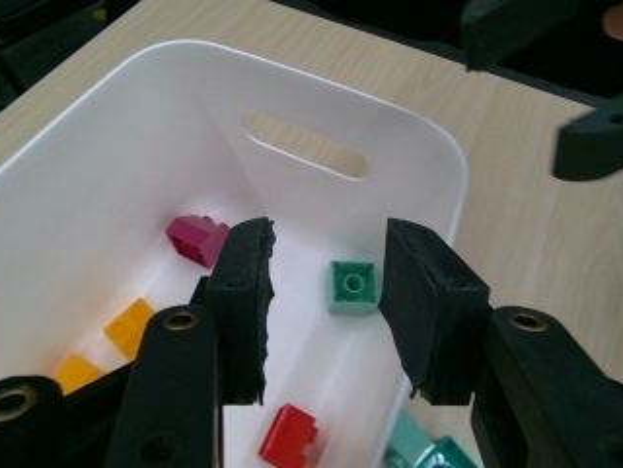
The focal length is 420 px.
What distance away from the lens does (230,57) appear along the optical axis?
0.22 metres

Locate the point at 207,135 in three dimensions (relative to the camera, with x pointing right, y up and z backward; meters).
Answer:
(-0.069, 0.065, -0.275)

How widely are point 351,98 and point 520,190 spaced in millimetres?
230

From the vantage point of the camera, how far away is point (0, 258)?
7.47 inches

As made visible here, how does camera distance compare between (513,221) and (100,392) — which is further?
(513,221)

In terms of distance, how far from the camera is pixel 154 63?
0.736 feet

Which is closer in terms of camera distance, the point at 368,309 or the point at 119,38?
the point at 368,309

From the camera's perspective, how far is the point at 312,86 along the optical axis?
21.5cm

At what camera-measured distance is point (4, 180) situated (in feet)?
0.58

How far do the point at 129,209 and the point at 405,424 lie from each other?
0.689ft

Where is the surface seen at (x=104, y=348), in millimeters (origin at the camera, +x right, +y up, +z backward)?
(-138, -76, -274)

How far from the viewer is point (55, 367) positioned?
0.25m

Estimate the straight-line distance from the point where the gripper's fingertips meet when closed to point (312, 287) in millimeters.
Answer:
198

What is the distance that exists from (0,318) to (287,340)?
0.17 metres

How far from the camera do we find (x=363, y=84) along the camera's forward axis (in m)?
0.43

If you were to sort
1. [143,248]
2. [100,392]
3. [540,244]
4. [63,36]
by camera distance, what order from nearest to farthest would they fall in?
[100,392], [143,248], [540,244], [63,36]

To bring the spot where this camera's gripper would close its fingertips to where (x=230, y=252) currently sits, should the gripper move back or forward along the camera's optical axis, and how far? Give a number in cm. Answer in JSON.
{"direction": "back", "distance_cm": 2.9}

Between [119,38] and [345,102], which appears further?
[119,38]

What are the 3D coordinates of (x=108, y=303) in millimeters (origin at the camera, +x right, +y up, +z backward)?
(-137, -46, -276)

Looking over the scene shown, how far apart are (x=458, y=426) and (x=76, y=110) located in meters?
0.28

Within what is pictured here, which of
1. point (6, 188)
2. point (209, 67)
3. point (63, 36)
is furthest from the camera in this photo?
point (63, 36)

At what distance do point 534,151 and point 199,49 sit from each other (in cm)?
31.7

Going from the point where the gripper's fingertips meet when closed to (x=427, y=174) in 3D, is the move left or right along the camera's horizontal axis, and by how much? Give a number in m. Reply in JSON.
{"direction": "right", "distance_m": 0.053}

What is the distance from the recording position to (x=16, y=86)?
0.98 meters

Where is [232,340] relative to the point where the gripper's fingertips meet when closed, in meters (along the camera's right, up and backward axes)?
(-0.018, -0.012, 0.039)

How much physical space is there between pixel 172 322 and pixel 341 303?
22.3cm

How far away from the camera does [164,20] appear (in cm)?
47.4
